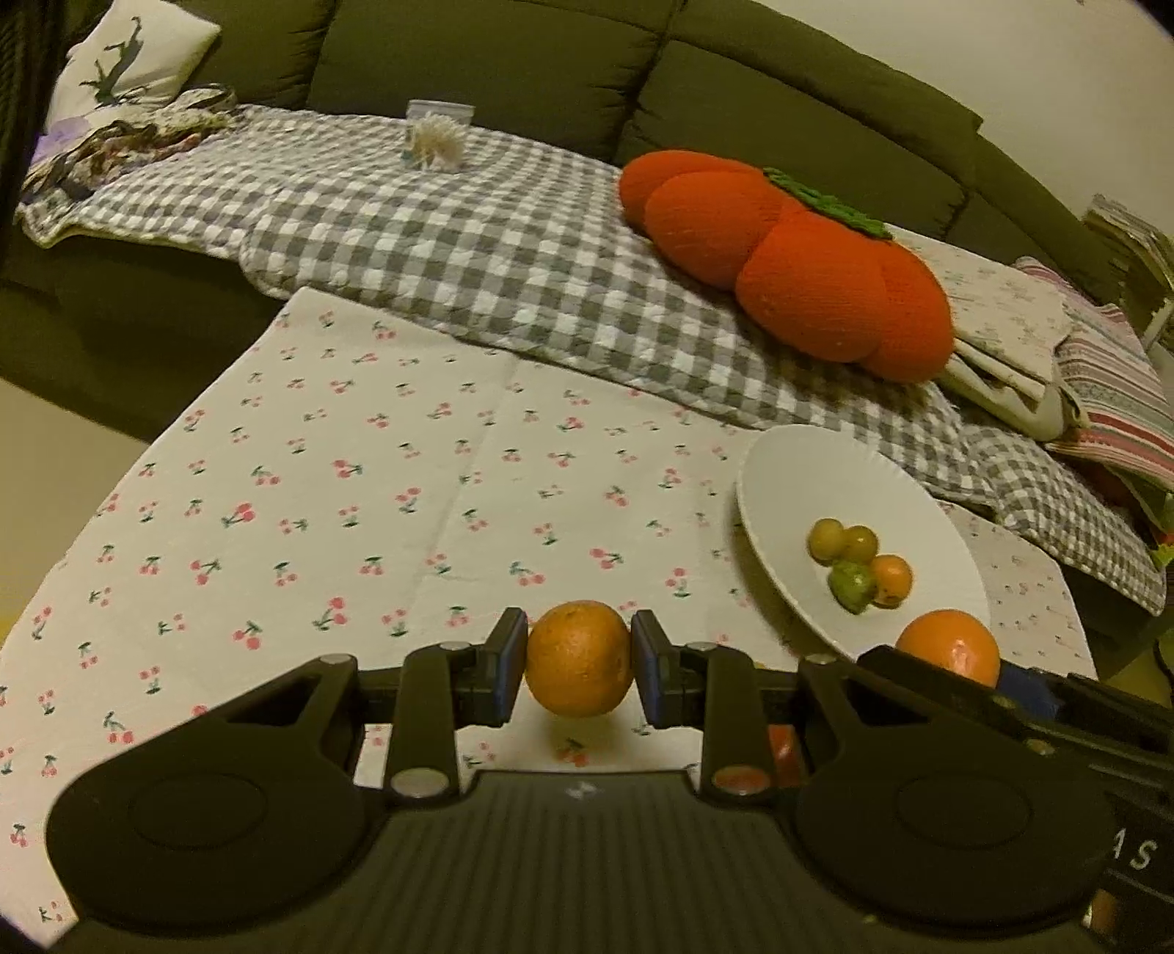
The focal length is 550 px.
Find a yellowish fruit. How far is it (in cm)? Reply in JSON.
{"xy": [580, 643], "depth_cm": 14.8}
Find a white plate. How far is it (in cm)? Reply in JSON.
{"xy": [800, 475], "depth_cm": 36.0}
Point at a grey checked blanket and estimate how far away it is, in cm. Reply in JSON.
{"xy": [519, 253], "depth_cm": 39.4}
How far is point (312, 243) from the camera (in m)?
0.36
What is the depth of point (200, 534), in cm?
22.8
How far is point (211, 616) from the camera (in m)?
0.20
